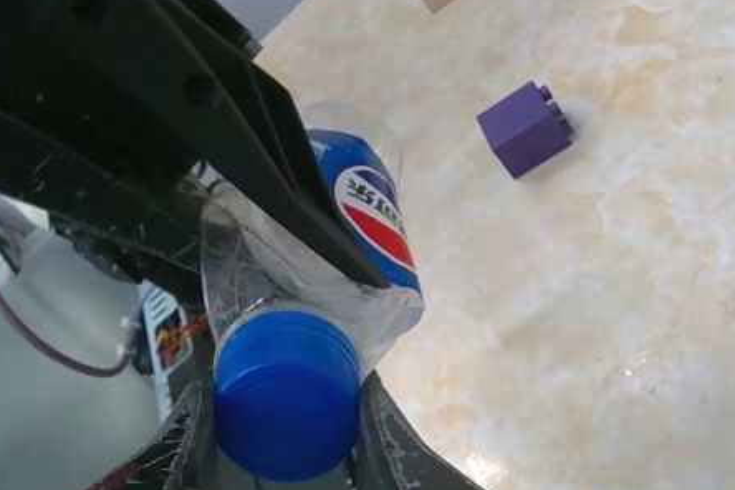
**If the bottle @ (307, 326) were pushed directly away from the purple cube @ (527, 128), would it move to the right or left in the image?**
Left.

**Sorting objects by depth in ascending order, with depth measured from the camera, which comes last, the purple cube @ (527, 128) or the bottle @ (307, 326)?**
The purple cube.

**Splitting the image down the middle, would the left piece hold more or less of the purple cube @ (527, 128) than the right piece?**
Less.

